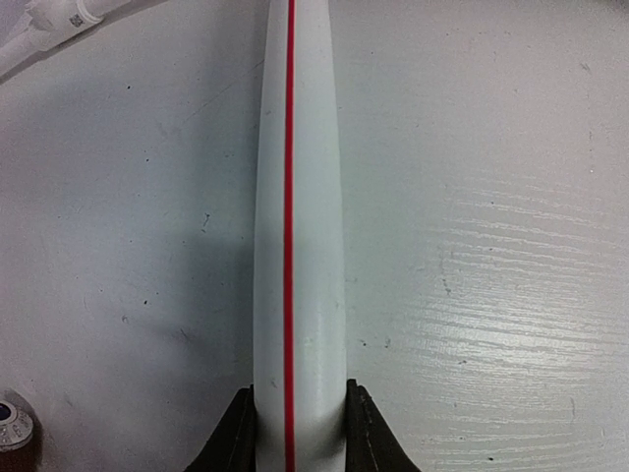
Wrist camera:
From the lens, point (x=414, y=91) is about 0.12 metres away.
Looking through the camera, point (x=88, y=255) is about 0.13 metres away.
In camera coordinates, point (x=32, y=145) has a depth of 0.16 metres.
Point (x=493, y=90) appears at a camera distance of 0.11 metres.
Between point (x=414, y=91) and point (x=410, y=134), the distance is 0.02 metres.
